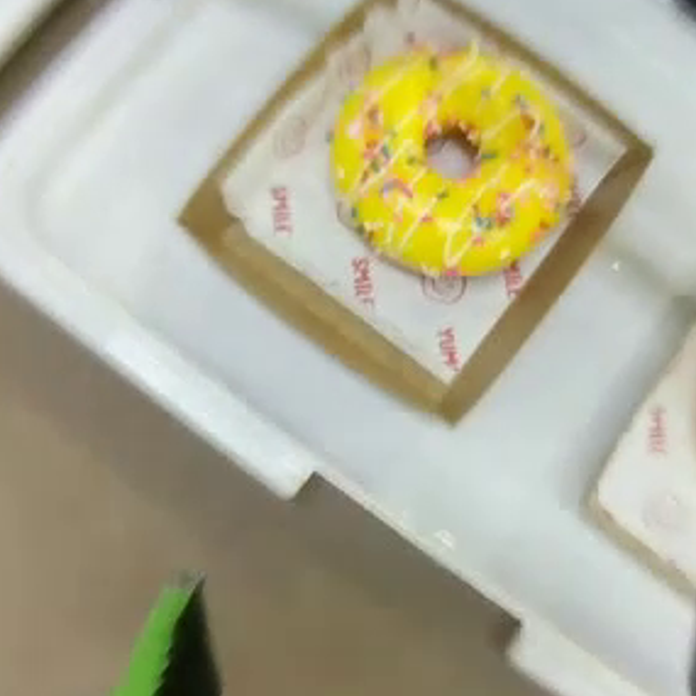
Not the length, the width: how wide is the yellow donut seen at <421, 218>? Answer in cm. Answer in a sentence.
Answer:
From the image, the width of the yellow donut seen at <421, 218> is estimated at 9.2 centimetres.
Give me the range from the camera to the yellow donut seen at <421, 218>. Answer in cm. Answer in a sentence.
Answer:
The yellow donut seen at <421, 218> is at a depth of 32.0 centimetres.
